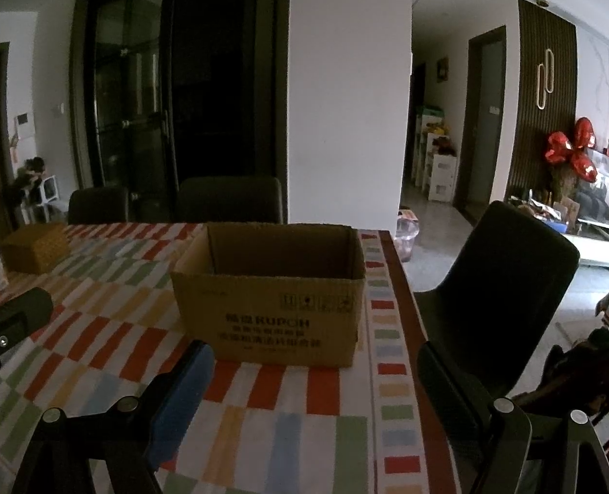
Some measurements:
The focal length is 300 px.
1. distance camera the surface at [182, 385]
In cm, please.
8.6 cm
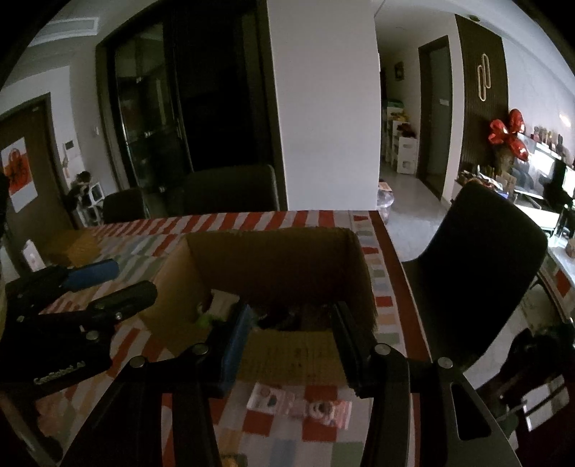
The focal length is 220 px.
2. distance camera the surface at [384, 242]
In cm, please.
48.3 cm
